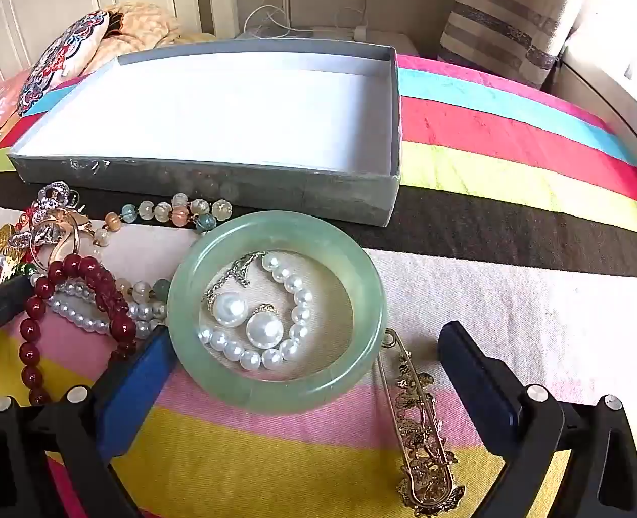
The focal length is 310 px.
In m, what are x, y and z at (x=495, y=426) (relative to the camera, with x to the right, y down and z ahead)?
(0.049, 0.047, 0.067)

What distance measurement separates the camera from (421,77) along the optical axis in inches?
10.07

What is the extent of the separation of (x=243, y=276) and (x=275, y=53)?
0.22 m

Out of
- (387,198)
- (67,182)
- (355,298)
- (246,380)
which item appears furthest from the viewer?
(67,182)

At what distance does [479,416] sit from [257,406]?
0.07 metres

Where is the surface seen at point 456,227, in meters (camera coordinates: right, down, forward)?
(0.074, -0.016, 0.155)

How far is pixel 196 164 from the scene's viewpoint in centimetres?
13.5

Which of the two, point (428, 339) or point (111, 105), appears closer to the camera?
point (428, 339)

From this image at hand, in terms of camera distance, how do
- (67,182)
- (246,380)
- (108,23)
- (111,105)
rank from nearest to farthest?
(246,380)
(67,182)
(111,105)
(108,23)

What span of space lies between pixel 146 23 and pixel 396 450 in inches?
42.02

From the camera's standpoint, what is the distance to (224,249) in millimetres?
123

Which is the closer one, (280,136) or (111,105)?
(280,136)

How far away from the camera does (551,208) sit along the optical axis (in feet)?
0.55

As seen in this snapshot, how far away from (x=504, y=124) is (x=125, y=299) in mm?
302

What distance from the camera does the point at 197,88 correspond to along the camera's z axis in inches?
8.98

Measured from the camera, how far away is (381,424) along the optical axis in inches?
4.00

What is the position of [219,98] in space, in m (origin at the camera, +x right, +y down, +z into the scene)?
(-0.079, -0.127, 0.216)

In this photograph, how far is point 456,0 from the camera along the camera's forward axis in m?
0.47

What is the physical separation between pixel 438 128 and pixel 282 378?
0.20 meters

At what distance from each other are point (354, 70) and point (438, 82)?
0.09 metres

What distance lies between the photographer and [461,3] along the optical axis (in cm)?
45.6

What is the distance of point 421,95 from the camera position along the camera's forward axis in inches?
9.18

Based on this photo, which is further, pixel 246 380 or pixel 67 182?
pixel 67 182
